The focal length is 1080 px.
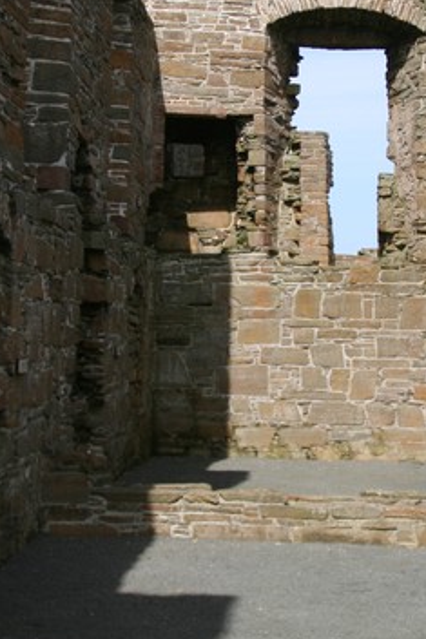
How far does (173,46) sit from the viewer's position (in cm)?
1669

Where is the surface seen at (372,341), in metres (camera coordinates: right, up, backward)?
(2.26, -0.30, -15.26)

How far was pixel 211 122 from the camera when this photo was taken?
1782 centimetres

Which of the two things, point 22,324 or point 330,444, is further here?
point 330,444

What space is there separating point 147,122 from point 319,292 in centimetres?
340

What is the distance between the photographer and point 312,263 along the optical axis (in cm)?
1550

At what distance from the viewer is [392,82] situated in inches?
705

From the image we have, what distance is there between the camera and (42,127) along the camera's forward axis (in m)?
9.58

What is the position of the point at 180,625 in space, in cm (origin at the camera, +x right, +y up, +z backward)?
(-20, -190, -691)

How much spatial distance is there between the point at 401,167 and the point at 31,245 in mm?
10017

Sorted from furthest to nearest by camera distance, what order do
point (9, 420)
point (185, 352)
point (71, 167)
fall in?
point (185, 352)
point (71, 167)
point (9, 420)

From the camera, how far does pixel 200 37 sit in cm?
1671

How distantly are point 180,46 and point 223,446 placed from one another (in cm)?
620

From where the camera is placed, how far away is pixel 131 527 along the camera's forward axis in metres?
9.67

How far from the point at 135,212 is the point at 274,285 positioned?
2.85m

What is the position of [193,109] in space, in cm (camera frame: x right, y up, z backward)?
(-31, 325, -1660)

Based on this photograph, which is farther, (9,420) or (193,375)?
(193,375)

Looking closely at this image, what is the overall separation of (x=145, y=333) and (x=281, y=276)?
2177mm

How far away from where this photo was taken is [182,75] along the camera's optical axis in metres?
16.6

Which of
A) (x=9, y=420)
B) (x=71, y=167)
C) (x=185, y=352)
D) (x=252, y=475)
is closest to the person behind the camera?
(x=9, y=420)

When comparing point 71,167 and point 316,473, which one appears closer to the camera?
point 71,167

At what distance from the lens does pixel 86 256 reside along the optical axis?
36.5 feet

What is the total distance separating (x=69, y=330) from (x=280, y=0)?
8574mm
